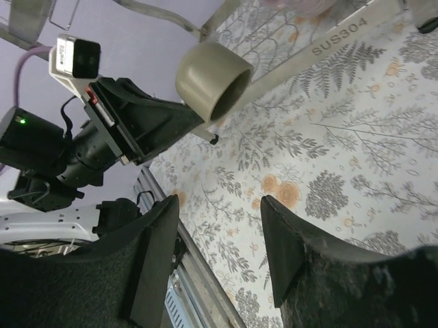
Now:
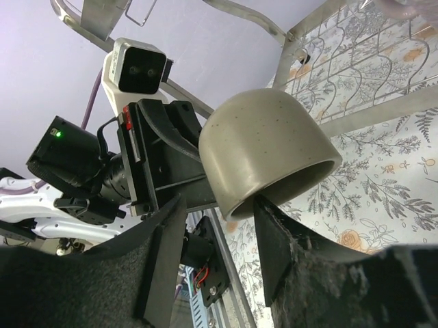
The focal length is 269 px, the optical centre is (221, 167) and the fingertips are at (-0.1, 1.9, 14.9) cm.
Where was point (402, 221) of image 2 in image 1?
[299, 157]
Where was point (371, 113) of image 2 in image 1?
[270, 78]
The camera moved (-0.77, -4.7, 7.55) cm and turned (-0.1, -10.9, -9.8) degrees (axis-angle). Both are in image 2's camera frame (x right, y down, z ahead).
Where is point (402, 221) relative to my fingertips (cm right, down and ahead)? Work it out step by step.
Match in image 1: (299, 157)
Lens distortion: small
With the camera's turn undone = (299, 157) rotated by (0.1, 10.9, 9.8) degrees = (359, 175)
Disparity in y = 175 - 221 = -46 px
Pixels from centre = 175 - 167 = 8 px
Depth = (focal length * move down - pixels from centre * move ahead) / disparity = (269 * (-4.7) - 8 * 7.55) / (-46) = (-1264.3 - 60.4) / (-46) = -1324.7 / (-46) = 28.8 cm
Right of the camera ~ 19.7 cm
Down from the camera ~ 5.9 cm
From the fingertips = (right, down, depth) - fingertips = (19.7, 5.9, 28.8) - (-0.1, 1.9, 14.9) = (19.8, 4.0, 13.9) cm
Between the fingers? no
